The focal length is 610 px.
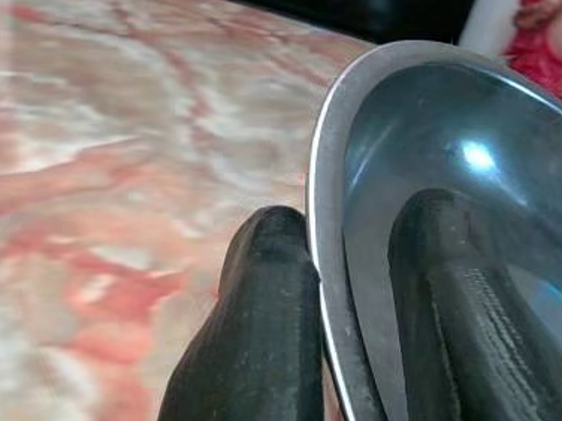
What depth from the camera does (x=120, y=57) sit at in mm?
615

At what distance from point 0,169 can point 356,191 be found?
30.9 cm

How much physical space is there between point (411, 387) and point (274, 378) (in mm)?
20

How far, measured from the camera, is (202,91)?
59.4cm

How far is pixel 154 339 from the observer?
0.292 metres

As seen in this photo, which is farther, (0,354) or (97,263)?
(97,263)

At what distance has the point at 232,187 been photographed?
1.448 ft

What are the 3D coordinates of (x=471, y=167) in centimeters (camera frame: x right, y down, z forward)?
(5.7, -1.3, 17.7)

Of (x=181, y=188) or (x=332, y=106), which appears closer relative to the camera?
(x=332, y=106)

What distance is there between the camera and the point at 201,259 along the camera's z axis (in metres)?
0.356

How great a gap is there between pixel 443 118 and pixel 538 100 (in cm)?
3.3

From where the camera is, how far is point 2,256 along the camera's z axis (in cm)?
31.5

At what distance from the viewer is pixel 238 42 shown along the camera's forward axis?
77.9cm

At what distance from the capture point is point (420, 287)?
76 millimetres

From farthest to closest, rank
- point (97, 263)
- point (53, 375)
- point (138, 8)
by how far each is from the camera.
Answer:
point (138, 8) > point (97, 263) > point (53, 375)

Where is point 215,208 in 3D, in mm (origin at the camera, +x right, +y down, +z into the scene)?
(-43, -1, 410)

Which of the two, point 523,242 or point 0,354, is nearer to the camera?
point 523,242

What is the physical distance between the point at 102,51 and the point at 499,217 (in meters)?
0.523

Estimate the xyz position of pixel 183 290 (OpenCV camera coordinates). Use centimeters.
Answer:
(-5.2, 4.3, 32.8)

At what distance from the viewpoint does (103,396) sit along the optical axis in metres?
0.258

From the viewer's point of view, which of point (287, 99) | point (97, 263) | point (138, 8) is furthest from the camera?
point (138, 8)

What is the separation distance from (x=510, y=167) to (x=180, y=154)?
1.044 feet

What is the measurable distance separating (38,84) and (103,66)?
0.091 meters
